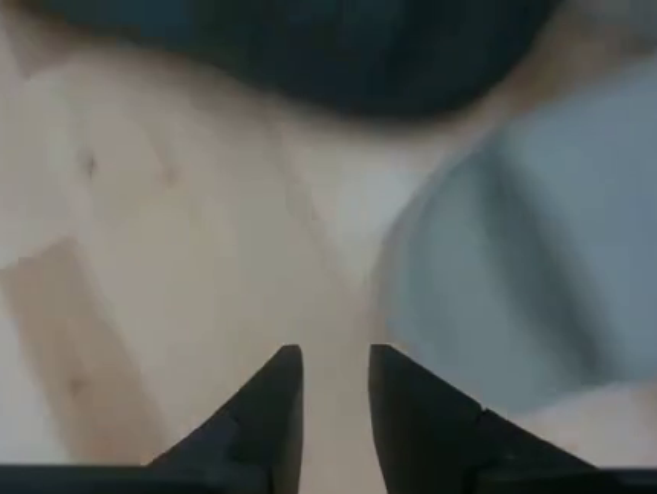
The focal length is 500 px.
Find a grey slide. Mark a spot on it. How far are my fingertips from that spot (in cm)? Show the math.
Where the fingertips would meet: pixel (336, 362), depth ≈ 10.9 cm
Grey slide: pixel (581, 277), depth ≈ 15.3 cm
Ahead = object depth - fingertip depth = 15.3 - 10.9 = 4.4 cm
Right of the fingertips ≈ 8.1 cm
Down from the fingertips ≈ -1.9 cm
Total distance = sqrt(ahead^2 + right^2 + down^2) = sqrt(4.4^2 + 8.1^2 + (-1.9)^2) = 9.4 cm
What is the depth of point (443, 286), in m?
0.186
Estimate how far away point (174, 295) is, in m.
0.208
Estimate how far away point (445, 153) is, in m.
0.210
